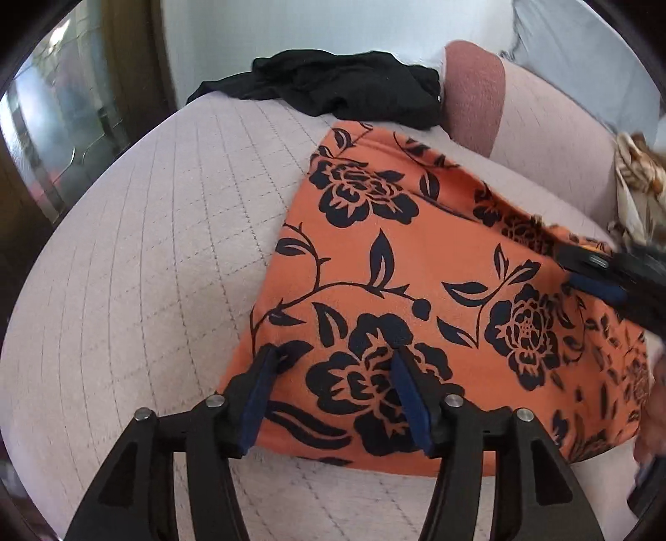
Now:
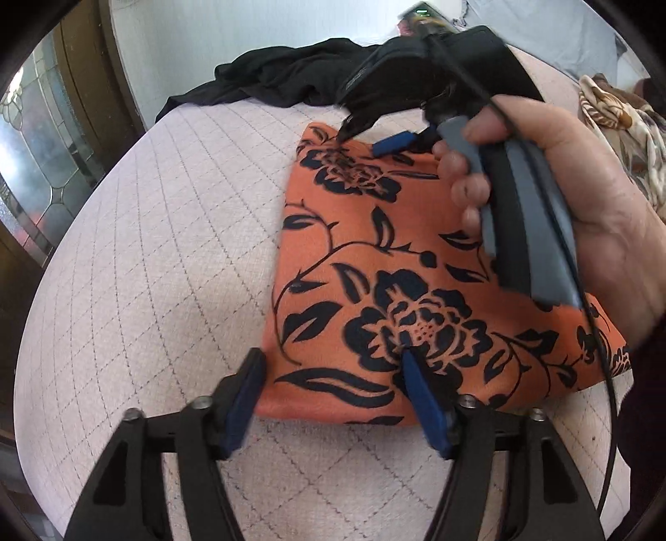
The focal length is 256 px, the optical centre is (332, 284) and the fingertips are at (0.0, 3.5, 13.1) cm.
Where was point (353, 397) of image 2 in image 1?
[304, 436]
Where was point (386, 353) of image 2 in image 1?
[350, 396]
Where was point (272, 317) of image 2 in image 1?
[249, 341]
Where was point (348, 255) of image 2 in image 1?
[331, 297]
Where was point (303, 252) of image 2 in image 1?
[288, 282]
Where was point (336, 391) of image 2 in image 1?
[291, 428]
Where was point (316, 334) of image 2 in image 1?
[284, 370]
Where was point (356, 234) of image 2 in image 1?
[346, 274]
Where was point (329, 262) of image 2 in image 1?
[311, 301]
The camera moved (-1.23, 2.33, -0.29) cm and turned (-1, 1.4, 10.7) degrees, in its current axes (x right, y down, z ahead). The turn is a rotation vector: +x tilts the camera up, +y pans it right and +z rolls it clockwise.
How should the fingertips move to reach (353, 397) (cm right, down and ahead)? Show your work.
Same point in image 1: (304, 436)
Lens distortion: too large to triangulate
Depth by eye: about 11.2 cm
Right of the camera: about 1.0 cm
Down from the camera: about 5.3 cm
From the fingertips = (right, down, depth) - fingertips = (1.0, 5.3, 11.2) - (0.0, 3.5, 13.1) = (1.0, 1.8, -1.9) cm
Would the fingertips close on that exact spot? maybe
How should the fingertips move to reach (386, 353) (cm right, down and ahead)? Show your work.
Same point in image 1: (350, 396)
Lens distortion: too large to triangulate
Depth by eye: about 12.3 cm
Right of the camera = (x - centre x) * depth / focal length = (386 - 332) * 12.3 / 256 = 2.6 cm
Down from the camera = (y - centre y) * depth / focal length = (353 - 284) * 12.3 / 256 = 3.3 cm
From the fingertips = (right, down, depth) - fingertips = (2.6, 3.3, 12.3) - (0.0, 3.5, 13.1) = (2.6, -0.2, -0.8) cm
Would the fingertips close on that exact spot? maybe
